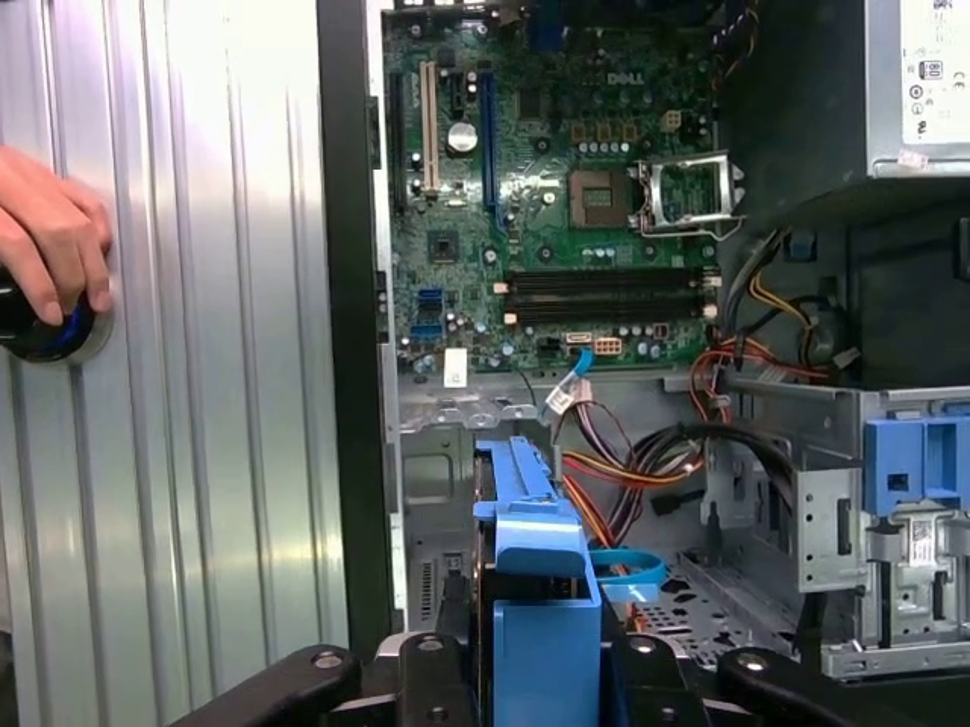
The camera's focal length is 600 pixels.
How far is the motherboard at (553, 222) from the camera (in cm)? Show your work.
Real size ≈ 22.8 cm
Opposite edges: (549, 33), (557, 366)
Size in pixels = sqrt((557 - 549)^2 + (366 - 33)^2) = 333 px
Depth = focal length * real size / size in pixels = 600 * 22.8 / 333 = 41.1 cm
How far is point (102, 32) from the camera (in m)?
0.41
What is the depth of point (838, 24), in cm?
30.3
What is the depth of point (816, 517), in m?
0.29
